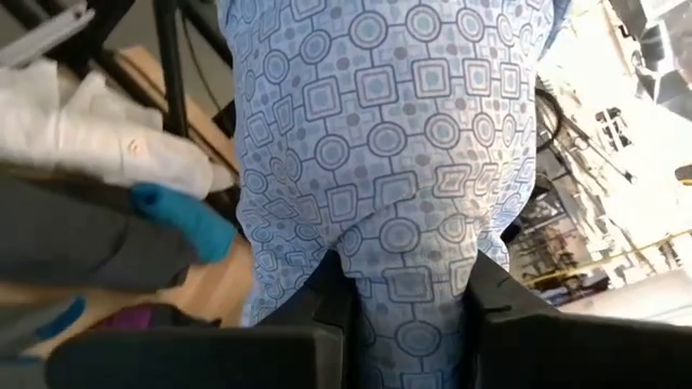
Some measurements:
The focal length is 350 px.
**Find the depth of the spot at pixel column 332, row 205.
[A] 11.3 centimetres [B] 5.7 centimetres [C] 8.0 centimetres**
[C]

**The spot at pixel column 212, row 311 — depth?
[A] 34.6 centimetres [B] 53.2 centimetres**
[B]

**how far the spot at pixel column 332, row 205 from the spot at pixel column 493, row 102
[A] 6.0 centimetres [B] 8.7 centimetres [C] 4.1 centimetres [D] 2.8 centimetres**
[C]

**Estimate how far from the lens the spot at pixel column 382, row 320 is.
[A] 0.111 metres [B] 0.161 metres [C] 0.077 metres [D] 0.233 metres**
[C]

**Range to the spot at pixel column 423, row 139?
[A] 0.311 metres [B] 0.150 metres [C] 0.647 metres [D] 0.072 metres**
[D]

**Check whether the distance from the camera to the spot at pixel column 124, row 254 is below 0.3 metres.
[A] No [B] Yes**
[A]

